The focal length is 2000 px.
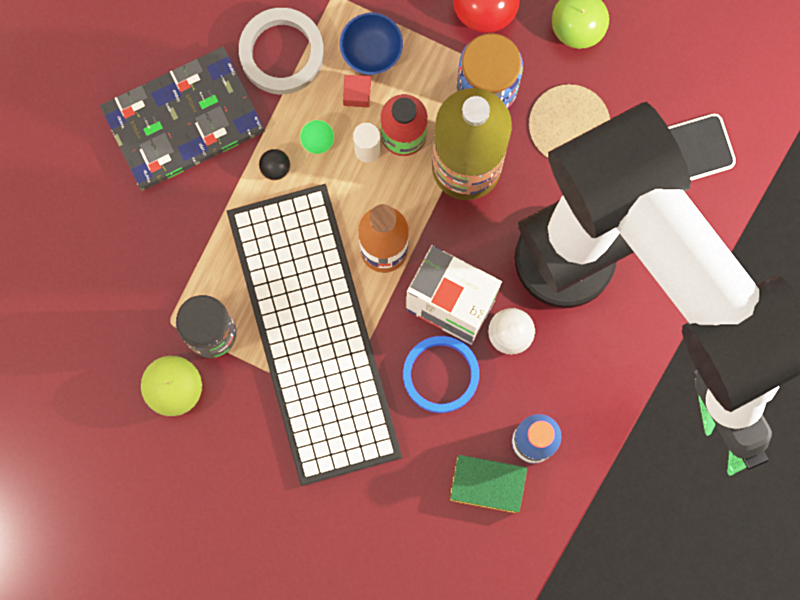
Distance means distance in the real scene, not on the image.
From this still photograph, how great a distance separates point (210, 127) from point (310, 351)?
311 millimetres

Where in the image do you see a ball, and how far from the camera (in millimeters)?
(274, 164), 2488 millimeters

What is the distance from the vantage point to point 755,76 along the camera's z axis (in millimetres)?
2544

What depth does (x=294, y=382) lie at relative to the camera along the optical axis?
247.7cm

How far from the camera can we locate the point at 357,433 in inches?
97.17

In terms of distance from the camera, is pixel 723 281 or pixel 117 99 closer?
pixel 723 281

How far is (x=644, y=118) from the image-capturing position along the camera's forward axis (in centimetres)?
189.2

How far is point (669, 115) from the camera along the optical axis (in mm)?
2537

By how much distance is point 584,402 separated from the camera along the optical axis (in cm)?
248.8

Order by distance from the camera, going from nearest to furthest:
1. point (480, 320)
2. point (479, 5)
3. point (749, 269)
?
point (480, 320) < point (479, 5) < point (749, 269)

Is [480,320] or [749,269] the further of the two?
[749,269]

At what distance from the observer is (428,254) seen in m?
2.339

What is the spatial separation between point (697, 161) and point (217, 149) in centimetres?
60.5

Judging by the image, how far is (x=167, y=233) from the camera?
2.516 m

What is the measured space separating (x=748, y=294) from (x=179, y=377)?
799mm

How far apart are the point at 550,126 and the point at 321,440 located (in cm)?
49.2

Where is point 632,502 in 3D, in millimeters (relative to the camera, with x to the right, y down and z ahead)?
(386, 336, 3318)

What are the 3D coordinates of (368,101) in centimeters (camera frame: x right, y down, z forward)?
(-4.0, -24.9, 250.6)
